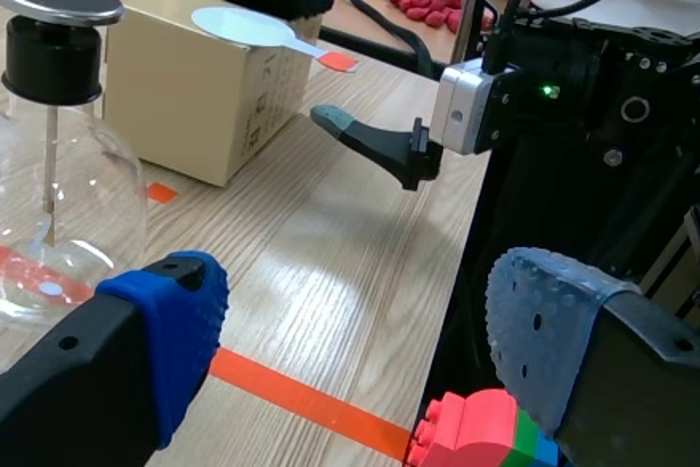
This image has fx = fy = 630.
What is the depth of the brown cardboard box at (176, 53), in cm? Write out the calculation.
Real size ≈ 13.8 cm
Edges: (130, 2), (261, 146)
Apparent size = √((261 - 130)² + (146 - 2)²) = 195 px
Depth = focal length × real size / apparent size = 630 × 13.8 / 195 = 44.6 cm
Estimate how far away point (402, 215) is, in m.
0.479
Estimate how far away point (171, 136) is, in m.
0.435
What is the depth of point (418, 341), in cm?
36.7
